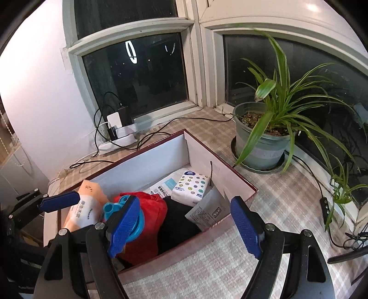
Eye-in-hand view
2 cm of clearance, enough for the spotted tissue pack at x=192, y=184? no
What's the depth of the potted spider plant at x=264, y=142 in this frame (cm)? 23.8 cm
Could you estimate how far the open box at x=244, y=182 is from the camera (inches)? 7.1 in
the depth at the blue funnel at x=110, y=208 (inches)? 5.8 in
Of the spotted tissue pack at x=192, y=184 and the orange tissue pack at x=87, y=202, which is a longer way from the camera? the spotted tissue pack
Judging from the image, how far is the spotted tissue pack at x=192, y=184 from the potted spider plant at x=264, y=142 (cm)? 15.8 cm
